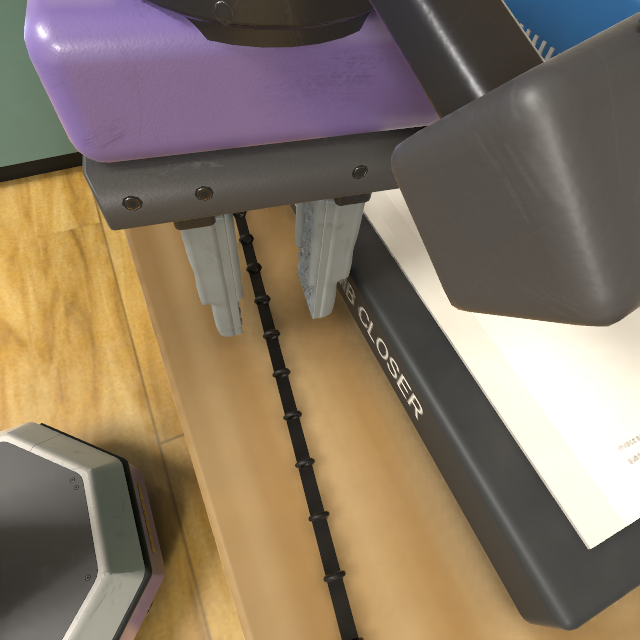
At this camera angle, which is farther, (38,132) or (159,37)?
(38,132)

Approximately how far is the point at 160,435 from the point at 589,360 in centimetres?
101.9

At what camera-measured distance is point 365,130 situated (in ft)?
0.355

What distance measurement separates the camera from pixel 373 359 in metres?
0.215

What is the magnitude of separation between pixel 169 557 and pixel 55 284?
821mm

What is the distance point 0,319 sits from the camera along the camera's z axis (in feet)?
3.790

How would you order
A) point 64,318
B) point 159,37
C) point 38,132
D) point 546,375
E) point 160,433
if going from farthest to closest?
point 38,132 → point 64,318 → point 160,433 → point 546,375 → point 159,37

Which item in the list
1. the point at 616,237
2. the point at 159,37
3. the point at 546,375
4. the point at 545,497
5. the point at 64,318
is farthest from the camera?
the point at 64,318

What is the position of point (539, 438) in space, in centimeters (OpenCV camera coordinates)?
(8.4, 4.5, 16.2)

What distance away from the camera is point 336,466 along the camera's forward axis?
0.610 ft

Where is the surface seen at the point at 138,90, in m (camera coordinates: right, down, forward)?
(-0.036, -0.045, 0.084)

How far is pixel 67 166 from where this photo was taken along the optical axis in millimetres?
1465

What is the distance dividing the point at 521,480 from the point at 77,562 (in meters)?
0.765

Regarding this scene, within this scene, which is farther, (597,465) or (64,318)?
(64,318)

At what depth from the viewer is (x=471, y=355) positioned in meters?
0.178

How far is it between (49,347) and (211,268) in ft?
3.907

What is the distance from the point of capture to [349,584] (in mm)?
164

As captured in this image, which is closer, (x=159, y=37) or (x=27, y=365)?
(x=159, y=37)

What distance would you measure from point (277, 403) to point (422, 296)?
8.3cm

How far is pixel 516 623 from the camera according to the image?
161mm

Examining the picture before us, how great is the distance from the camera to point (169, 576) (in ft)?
2.892

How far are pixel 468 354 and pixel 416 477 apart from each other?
0.059 metres

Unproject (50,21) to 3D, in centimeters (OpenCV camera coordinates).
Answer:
(-4.7, -5.2, 7.4)
